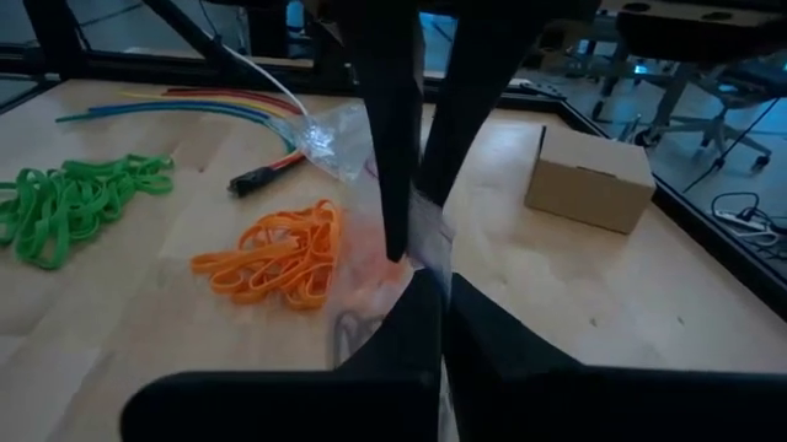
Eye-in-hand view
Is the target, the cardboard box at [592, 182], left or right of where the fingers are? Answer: right
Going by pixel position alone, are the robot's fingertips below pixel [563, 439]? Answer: no
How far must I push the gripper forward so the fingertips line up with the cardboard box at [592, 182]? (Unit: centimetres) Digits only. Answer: 25.8
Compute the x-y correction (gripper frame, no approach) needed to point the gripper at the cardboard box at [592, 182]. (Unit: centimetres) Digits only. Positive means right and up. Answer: 16.8, -3.8
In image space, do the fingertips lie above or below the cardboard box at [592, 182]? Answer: below
